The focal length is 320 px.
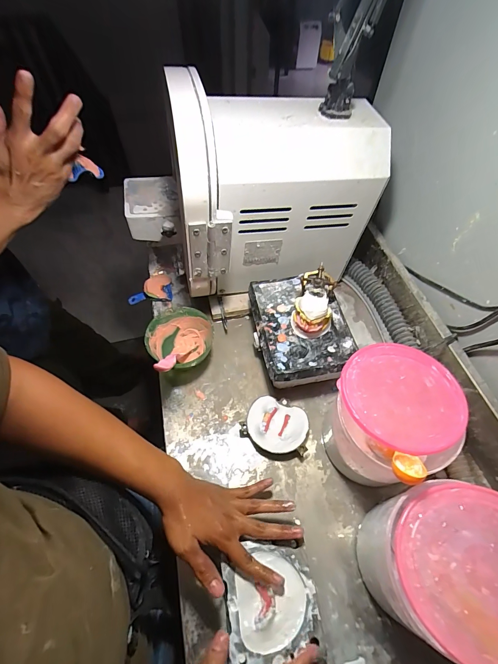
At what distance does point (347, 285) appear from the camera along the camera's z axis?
28.61 inches

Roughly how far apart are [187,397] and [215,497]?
19.2 cm

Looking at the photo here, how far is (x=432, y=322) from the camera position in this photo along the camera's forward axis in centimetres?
56.3

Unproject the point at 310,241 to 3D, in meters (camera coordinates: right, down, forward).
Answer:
(0.115, -0.170, 0.592)

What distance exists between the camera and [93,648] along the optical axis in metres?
0.272

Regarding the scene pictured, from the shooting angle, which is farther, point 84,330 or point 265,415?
point 84,330

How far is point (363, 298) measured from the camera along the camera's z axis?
698 mm

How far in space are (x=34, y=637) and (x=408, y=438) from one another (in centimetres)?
39.6

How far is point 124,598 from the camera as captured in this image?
34.4cm

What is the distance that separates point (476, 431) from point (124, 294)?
1.700 meters

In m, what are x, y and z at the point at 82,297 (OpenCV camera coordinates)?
(-0.894, -0.186, 1.699)

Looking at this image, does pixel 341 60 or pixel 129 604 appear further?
pixel 341 60

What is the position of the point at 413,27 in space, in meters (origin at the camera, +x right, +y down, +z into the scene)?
(0.269, -0.499, 0.518)

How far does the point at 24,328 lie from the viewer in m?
0.666

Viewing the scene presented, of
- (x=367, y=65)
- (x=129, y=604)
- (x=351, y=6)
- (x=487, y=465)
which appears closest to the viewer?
(x=129, y=604)

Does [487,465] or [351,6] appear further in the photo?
[487,465]

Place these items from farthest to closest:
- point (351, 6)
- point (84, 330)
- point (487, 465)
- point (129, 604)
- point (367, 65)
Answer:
point (84, 330)
point (367, 65)
point (487, 465)
point (351, 6)
point (129, 604)

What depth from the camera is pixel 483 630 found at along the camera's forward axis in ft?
0.938

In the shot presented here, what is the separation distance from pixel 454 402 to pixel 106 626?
0.451 metres

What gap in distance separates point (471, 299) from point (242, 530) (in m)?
0.492

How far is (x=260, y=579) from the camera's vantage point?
400mm

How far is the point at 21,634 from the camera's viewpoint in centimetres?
23.3

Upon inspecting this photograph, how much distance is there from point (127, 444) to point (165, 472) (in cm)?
6.4
